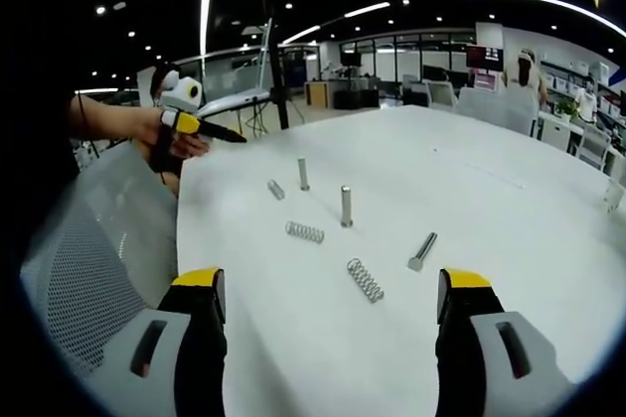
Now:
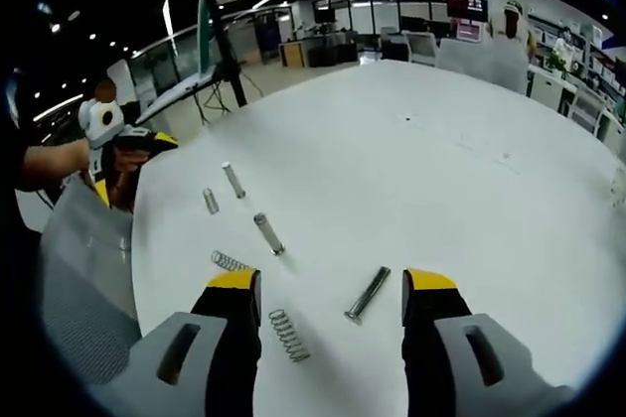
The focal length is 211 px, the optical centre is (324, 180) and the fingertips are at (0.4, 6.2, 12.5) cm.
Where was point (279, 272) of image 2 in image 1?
[348, 238]
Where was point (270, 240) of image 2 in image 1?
[346, 212]
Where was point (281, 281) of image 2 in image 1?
[351, 243]
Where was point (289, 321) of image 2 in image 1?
[364, 268]
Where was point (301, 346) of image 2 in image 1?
[376, 288]
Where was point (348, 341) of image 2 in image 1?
[412, 282]
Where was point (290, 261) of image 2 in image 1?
[356, 232]
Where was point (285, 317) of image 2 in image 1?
[361, 265]
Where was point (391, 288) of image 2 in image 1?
[439, 247]
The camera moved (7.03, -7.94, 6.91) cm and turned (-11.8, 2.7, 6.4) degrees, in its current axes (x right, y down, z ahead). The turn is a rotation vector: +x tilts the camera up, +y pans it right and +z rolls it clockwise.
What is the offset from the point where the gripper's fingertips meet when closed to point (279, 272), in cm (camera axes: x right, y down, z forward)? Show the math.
Same point in image 1: (348, 238)
Lens distortion: too large to triangulate
Depth by eye ≈ 19.9 cm
Right of the camera ≈ -4.6 cm
Down from the camera ≈ 9.6 cm
From the fingertips = (right, down, depth) - fingertips = (-4.6, 9.6, 19.9) - (0.4, 6.2, 12.5) = (-5.0, 3.4, 7.4) cm
Between the fingers? no
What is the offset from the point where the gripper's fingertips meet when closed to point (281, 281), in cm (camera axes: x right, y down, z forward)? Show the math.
Same point in image 1: (351, 243)
Lens distortion: too large to triangulate
Depth by eye ≈ 19.0 cm
Right of the camera ≈ -4.3 cm
Down from the camera ≈ 10.1 cm
From the fingertips = (right, down, depth) - fingertips = (-4.3, 10.1, 19.0) - (0.4, 6.2, 12.5) = (-4.7, 3.9, 6.5) cm
Between the fingers? no
